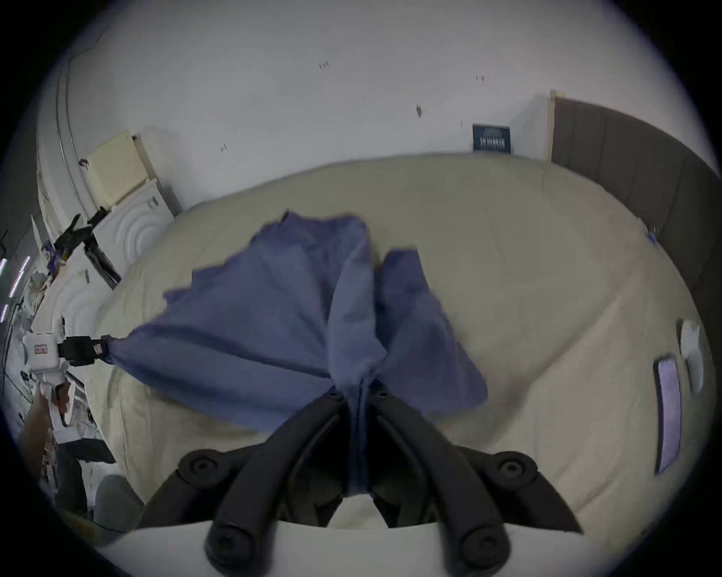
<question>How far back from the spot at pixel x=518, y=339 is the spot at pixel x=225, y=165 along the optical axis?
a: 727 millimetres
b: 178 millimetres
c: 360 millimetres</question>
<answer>a: 727 millimetres</answer>
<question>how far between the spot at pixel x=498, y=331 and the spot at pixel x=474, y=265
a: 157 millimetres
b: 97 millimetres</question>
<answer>b: 97 millimetres</answer>
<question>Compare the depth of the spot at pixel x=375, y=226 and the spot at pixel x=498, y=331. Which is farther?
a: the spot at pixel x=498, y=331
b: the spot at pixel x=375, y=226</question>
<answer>b: the spot at pixel x=375, y=226</answer>
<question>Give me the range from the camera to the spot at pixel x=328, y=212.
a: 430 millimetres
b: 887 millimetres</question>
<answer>a: 430 millimetres</answer>
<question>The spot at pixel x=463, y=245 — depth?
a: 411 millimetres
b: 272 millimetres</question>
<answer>b: 272 millimetres</answer>
